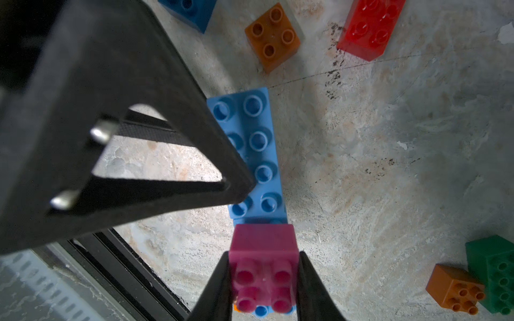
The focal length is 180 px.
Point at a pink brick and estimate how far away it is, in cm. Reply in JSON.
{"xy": [263, 253], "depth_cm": 7.8}
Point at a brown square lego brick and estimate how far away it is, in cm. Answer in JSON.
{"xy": [272, 35], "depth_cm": 13.7}
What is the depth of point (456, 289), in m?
0.175
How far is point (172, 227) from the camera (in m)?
0.192
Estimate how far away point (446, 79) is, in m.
0.157
